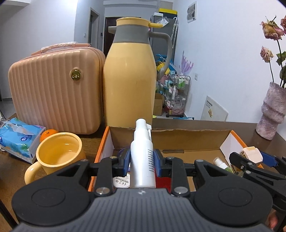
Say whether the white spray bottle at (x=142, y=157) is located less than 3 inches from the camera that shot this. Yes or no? No
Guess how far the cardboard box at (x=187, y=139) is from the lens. 12.4 inches
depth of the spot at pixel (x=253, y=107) 27.3 inches
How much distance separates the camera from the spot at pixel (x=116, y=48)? 10.5 inches
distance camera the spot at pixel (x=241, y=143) 10.4 inches
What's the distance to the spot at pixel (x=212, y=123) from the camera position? 18.7 inches
